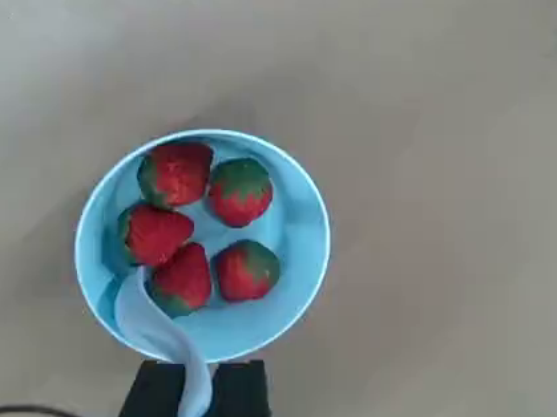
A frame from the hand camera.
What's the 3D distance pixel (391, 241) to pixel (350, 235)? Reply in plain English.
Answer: About 2.8 centimetres apart.
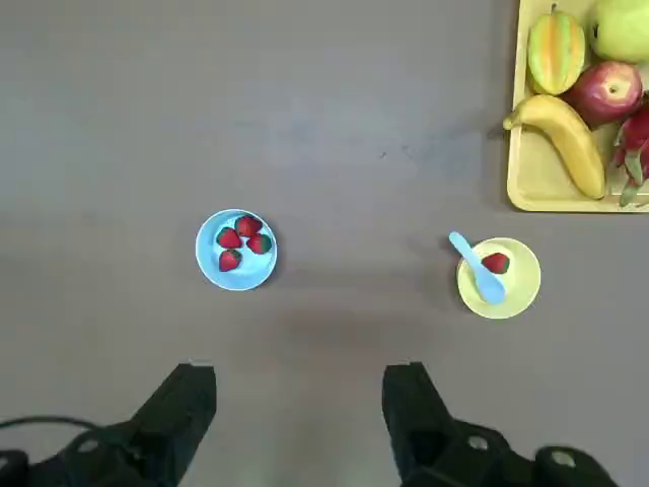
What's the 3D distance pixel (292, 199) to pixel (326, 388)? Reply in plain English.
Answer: About 31.2 centimetres apart.
